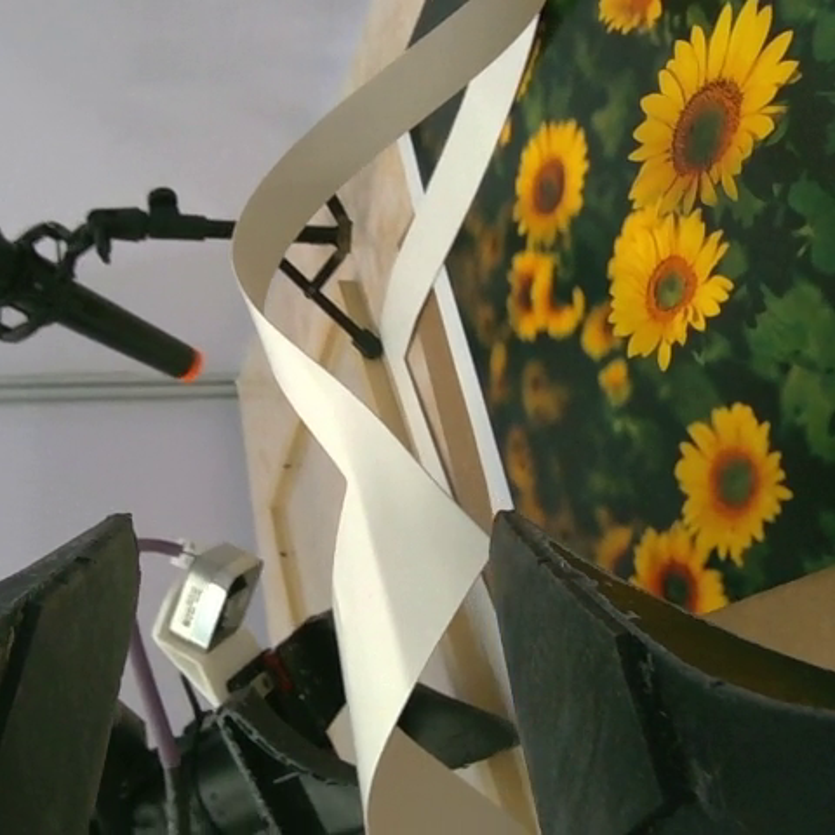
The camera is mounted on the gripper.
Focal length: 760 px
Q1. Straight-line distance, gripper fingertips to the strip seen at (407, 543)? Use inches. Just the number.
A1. 1.2

